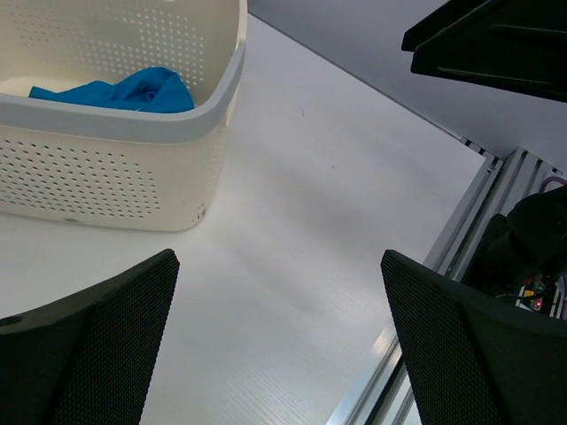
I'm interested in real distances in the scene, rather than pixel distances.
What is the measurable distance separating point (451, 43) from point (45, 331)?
0.194 metres

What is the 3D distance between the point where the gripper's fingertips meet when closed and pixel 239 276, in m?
0.270

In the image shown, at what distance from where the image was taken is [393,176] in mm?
555

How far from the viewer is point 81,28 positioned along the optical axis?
18.20 inches

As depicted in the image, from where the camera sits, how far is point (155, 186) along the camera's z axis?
338 millimetres

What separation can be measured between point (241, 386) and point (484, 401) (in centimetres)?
30.8

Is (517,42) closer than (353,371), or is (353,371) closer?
(517,42)

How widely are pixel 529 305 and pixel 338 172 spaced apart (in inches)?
12.62

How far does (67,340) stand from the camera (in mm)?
75

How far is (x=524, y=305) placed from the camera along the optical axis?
459 mm

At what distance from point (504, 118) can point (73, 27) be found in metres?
0.728

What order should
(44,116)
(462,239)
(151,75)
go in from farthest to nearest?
(462,239)
(151,75)
(44,116)

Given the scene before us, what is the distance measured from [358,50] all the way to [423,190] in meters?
0.379

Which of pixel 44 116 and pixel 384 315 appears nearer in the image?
pixel 44 116

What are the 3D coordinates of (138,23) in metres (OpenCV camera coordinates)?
(-0.193, -0.255, 0.452)

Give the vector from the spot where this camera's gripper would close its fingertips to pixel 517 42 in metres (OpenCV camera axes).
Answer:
(0.109, -0.099, 0.008)

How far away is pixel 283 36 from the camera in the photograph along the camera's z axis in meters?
0.733

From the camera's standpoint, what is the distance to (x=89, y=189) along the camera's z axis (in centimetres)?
33.9

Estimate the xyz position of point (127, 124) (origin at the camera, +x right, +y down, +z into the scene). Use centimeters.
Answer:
(-11.9, -6.9, 26.0)

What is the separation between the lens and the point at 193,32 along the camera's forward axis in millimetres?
453

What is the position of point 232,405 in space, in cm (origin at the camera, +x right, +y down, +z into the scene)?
(-5.1, 18.4, 33.2)

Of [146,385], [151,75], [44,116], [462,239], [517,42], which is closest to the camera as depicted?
[146,385]

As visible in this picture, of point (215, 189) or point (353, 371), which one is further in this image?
point (215, 189)

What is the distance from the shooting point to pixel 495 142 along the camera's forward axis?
0.677m

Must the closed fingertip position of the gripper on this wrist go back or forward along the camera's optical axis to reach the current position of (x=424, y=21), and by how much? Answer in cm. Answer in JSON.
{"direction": "forward", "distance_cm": 9.0}

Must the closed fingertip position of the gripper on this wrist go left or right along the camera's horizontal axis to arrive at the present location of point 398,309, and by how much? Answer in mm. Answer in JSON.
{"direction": "right", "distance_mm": 47}

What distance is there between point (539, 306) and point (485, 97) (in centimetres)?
39.1
